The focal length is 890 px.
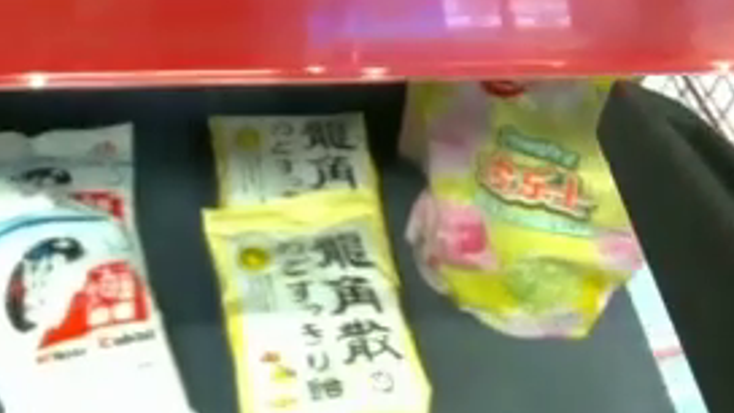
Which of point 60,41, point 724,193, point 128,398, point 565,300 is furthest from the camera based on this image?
point 565,300

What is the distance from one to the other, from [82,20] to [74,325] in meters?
0.327

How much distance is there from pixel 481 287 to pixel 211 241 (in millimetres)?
188

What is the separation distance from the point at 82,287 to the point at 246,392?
0.125 m

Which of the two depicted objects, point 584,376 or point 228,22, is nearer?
point 228,22

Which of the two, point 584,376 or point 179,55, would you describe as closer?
point 179,55

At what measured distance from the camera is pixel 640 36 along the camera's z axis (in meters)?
0.299

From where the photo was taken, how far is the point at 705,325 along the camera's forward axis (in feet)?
0.375

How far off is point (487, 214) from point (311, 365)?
149mm

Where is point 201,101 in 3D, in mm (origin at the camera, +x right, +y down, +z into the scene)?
(-133, -84, 702)

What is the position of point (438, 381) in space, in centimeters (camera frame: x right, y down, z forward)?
(4.4, 11.6, 62.0)

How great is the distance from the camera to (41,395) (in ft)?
1.722

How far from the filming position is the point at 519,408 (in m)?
0.620

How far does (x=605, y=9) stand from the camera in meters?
0.292

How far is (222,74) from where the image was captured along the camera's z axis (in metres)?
0.277

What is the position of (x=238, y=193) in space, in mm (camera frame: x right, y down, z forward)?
(-96, -10, 660)

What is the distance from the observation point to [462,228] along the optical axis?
61.2cm

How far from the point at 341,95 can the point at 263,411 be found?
27.9 centimetres

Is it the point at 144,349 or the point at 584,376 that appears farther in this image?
the point at 584,376

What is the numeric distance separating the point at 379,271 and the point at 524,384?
0.393ft

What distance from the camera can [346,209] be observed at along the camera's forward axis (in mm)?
663

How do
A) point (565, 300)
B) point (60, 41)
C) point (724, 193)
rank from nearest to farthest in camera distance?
1. point (724, 193)
2. point (60, 41)
3. point (565, 300)

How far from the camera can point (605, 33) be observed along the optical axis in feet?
0.973
